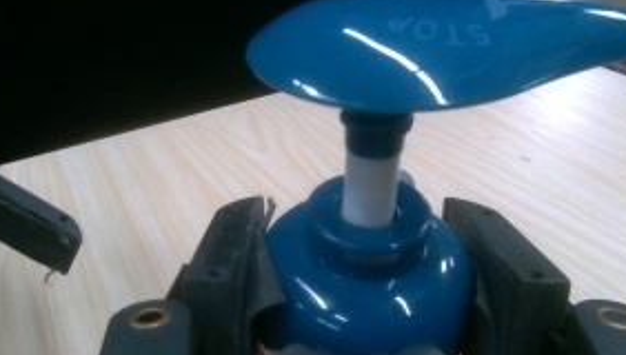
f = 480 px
What's the front-to-back distance from the spot at (120, 280) to the spot at (249, 136), relative to the camera?
123 millimetres.

Quick one: depth of the spot at (331, 220)?
62 millimetres.

Distance of the spot at (331, 220) relative to the blue collar near (367, 302)?
11 millimetres.

Camera-wise, the spot at (613, 209) or the spot at (389, 333), which is closer?
The spot at (389, 333).

How far is the blue collar near (367, 302) from where the picture was taken?
61 millimetres.

Kindly provide the distance between the spot at (613, 209) and the spot at (249, 136).
252 millimetres.

What's the distance from my viewpoint to the spot at (562, 342)?
66 millimetres.

Report the depth value at the spot at (294, 293).
64 millimetres.

